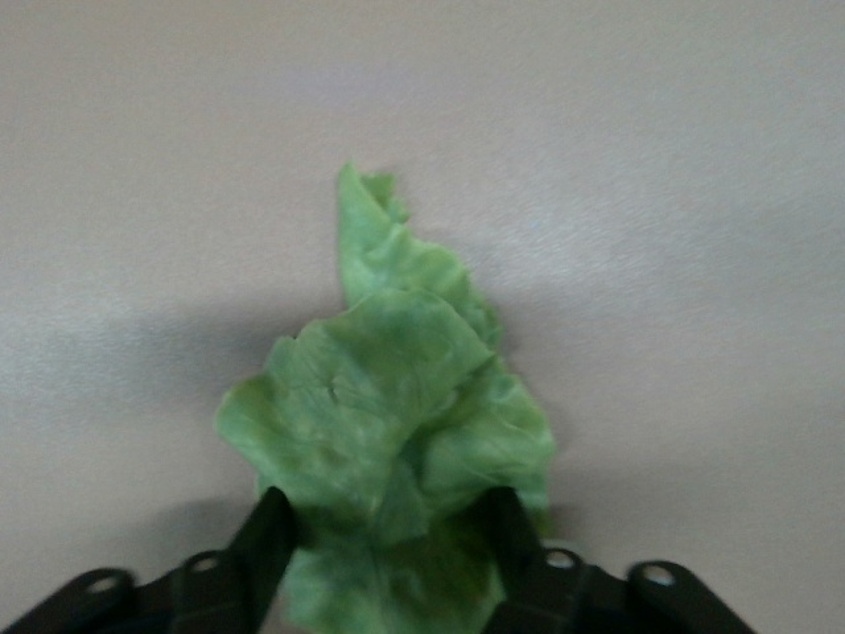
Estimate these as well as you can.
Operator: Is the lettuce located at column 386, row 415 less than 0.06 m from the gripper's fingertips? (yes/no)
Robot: yes
